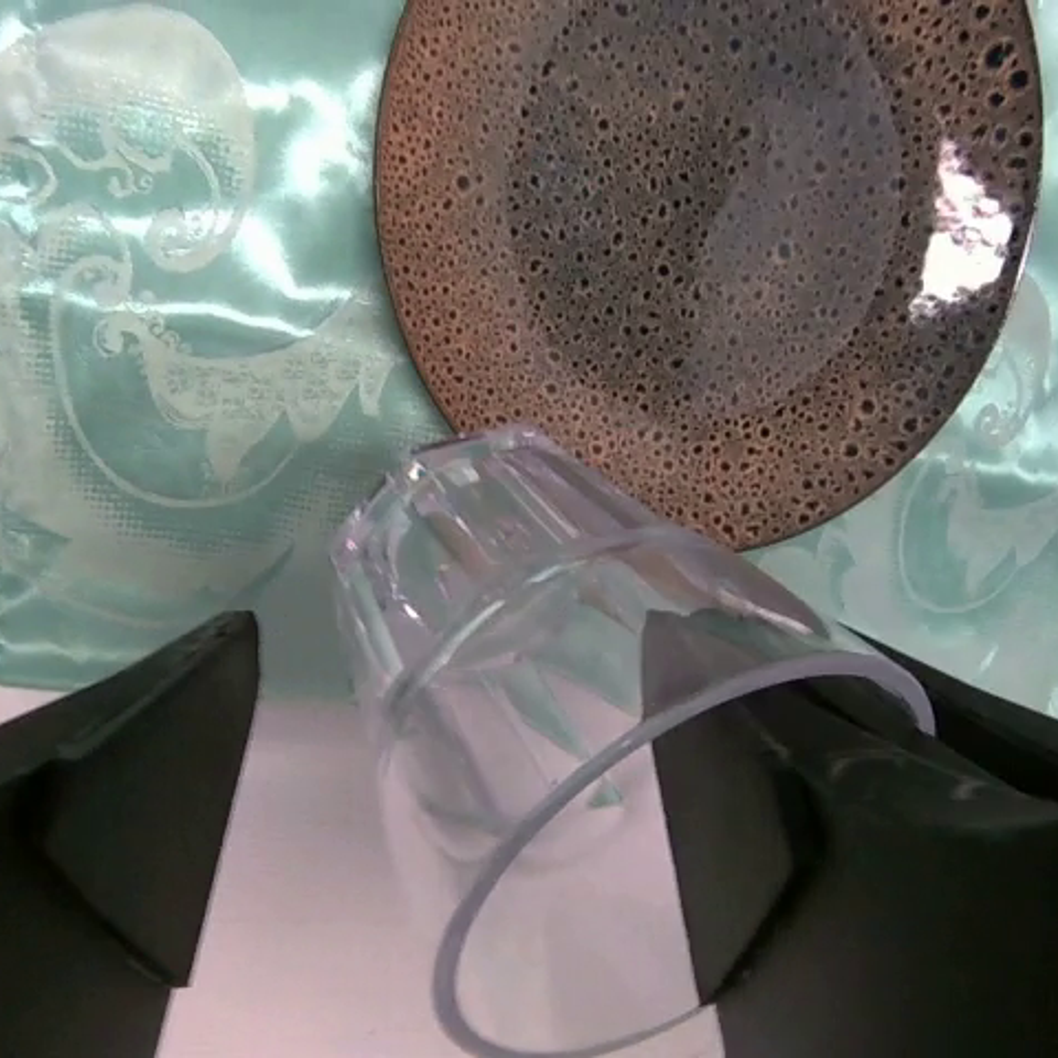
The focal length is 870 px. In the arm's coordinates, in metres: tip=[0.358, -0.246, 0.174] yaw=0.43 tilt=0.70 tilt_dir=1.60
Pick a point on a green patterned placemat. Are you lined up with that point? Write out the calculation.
Green patterned placemat: at (58, 329)
Going straight down, the gripper lands at: (325, 478)
Gap right in the picture ≈ -0.078 m
Gap up in the picture ≈ 0.050 m
Picture right, in the arm's axes = (cos(yaw), sin(yaw)) = (cos(0.43), sin(0.43)) = (0.909, 0.417)
Picture up, in the arm's axes = (-sin(yaw), cos(yaw)) = (-0.417, 0.909)
Move = gap right × picture right + gap up × picture up = -0.078 × (0.909, 0.417) + 0.050 × (-0.417, 0.909) = (-0.092, 0.013) m
New position = tip + move = (0.358, -0.246) + (-0.092, 0.013) = (0.266, -0.233) m
Length of the move = √((-0.092)² + 0.013²) = 0.093 m
Lined up (within 0.02 m)? 0.093 ≥ 0.02, so no
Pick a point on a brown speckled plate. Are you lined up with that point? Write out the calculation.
Brown speckled plate: at (706, 243)
Going straight down, the gripper lands at: (325, 478)
Gap right in the picture ≈ 0.133 m
Gap up in the picture ≈ 0.078 m
Picture right, in the arm's axes = (cos(yaw), sin(yaw)) = (cos(0.43), sin(0.43)) = (0.909, 0.417)
Picture up, in the arm's axes = (-sin(yaw), cos(yaw)) = (-0.417, 0.909)
Move = gap right × picture right + gap up × picture up = 0.133 × (0.909, 0.417) + 0.078 × (-0.417, 0.909) = (0.088, 0.126) m
New position = tip + move = (0.358, -0.246) + (0.088, 0.126) = (0.446, -0.120) m
Length of the move = √(0.088² + 0.126²) = 0.154 m
Lined up (within 0.02 m)? 0.154 ≥ 0.02, so no
